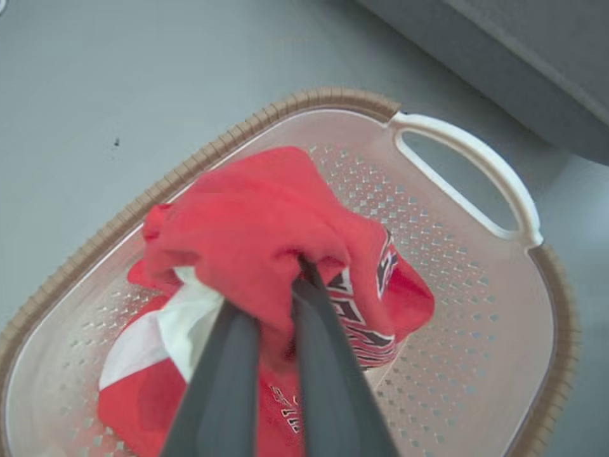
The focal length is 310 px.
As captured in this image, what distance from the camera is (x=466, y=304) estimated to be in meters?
0.248

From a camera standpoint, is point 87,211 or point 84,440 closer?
point 84,440

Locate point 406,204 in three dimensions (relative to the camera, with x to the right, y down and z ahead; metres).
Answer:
(0.079, -0.019, 0.245)

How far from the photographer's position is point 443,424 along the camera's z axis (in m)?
0.207

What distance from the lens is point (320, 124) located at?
209 mm

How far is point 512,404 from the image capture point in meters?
0.180

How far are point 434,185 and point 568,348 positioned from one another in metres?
0.118

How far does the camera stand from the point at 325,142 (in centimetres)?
22.7

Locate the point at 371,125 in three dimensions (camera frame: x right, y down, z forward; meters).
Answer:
(0.044, -0.068, 0.205)

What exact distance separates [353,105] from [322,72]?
22.1 centimetres

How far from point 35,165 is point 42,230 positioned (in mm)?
76

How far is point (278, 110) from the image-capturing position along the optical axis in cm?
18.5

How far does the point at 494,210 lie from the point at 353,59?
0.251 meters

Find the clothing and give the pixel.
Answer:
(247,223)

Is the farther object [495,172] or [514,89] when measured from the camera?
[514,89]

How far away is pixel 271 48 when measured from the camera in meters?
0.384

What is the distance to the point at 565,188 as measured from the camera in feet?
1.257

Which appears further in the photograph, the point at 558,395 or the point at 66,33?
the point at 66,33
